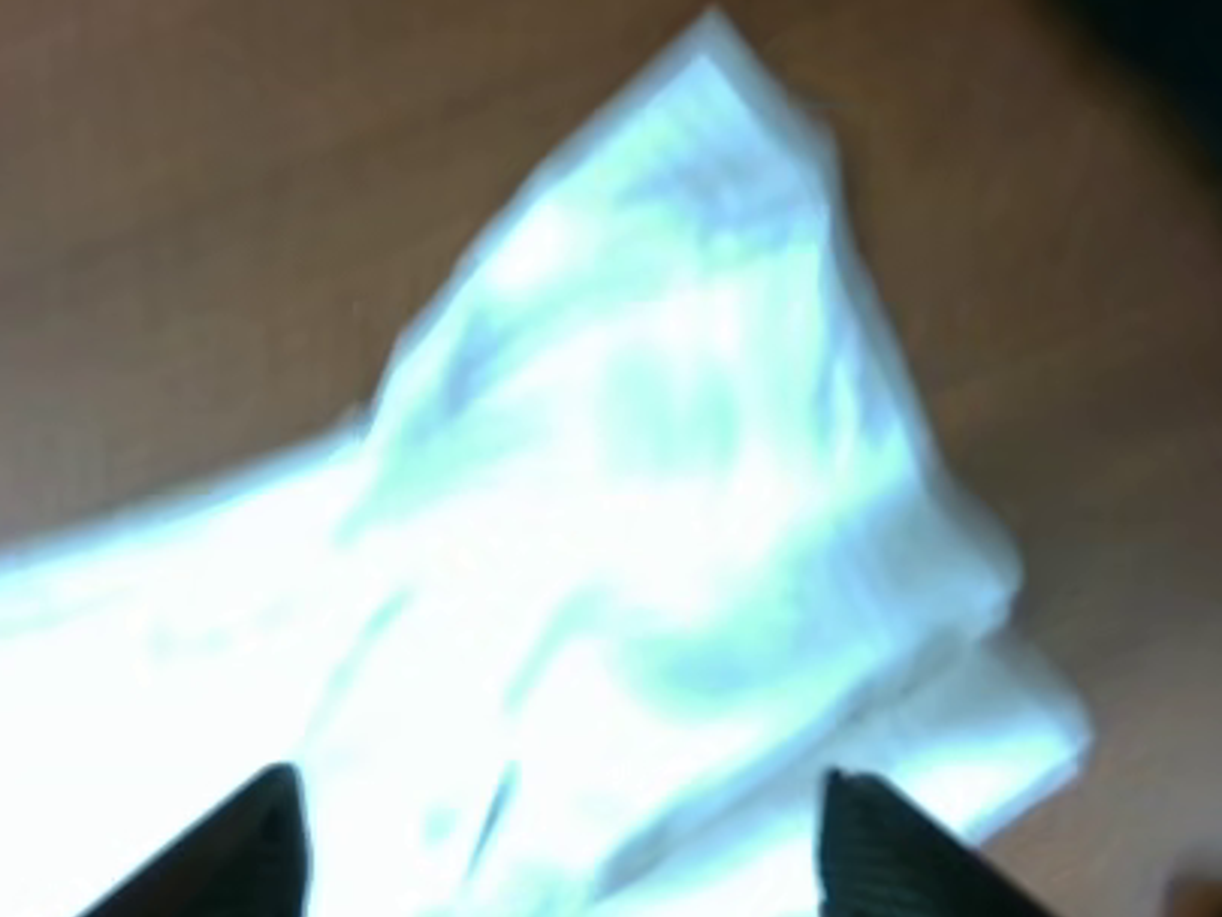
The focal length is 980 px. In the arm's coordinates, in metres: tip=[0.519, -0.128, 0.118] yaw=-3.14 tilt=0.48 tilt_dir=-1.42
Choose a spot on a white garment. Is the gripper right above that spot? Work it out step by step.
White garment: pixel (611, 592)
Spot straight below the gripper: (629, 638)
Offset right in the picture ≈ -0.005 m
Offset up in the picture ≈ 0.010 m
Picture right, in the arm's axes = (cos(yaw), sin(yaw)) = (cos(-3.14), sin(-3.14)) = (-1.000, -0.002)
Picture up, in the arm's axes = (-sin(yaw), cos(yaw)) = (0.002, -1.000)
Move = offset right × picture right + offset up × picture up = -0.005 × (-1.000, -0.002) + 0.010 × (0.002, -1.000) = (0.005, -0.010) m
New position = tip + move = (0.519, -0.128) + (0.005, -0.010) = (0.524, -0.138) m
Distance to move = √(0.005² + (-0.010)²) = 0.011 m
Lined up (within 0.02 m)? 0.011 < 0.02, so yes
